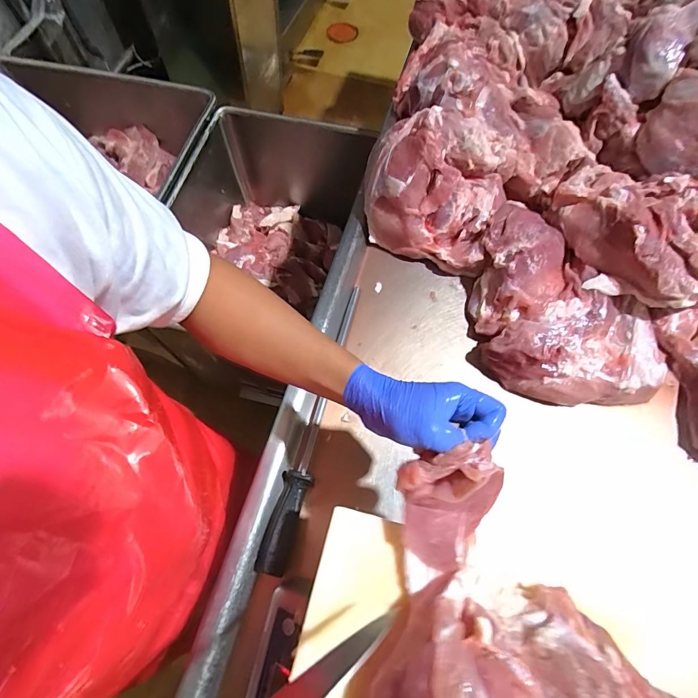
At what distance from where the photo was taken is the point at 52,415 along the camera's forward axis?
0.18 m

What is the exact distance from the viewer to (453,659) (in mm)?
284

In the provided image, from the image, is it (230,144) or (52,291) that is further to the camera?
(230,144)

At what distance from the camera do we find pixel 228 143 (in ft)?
3.44

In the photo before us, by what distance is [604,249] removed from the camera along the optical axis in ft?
1.77

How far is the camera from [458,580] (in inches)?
13.06

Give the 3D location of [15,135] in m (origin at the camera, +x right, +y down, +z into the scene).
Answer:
(-0.158, -0.101, 0.186)

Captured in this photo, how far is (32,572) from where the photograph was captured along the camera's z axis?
193 mm

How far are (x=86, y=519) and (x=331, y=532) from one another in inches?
8.80

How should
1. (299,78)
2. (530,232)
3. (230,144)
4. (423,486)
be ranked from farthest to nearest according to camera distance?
(299,78)
(230,144)
(530,232)
(423,486)

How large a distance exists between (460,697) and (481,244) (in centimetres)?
52.9

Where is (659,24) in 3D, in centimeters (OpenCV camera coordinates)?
(44.9, -47.0, 56.6)

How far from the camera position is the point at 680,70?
1.816 feet

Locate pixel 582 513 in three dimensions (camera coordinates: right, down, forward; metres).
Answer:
(0.333, 0.234, 0.558)

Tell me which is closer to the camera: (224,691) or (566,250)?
(224,691)

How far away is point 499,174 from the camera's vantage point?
24.95 inches

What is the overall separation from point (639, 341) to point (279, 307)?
0.49m

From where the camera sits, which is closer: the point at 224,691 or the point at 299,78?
the point at 224,691

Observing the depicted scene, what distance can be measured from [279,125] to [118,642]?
1.17 metres

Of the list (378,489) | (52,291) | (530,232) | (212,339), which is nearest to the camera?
(52,291)

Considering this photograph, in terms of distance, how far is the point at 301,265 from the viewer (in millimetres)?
1151

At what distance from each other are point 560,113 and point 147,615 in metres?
0.87

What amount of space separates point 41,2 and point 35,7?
0.073 ft
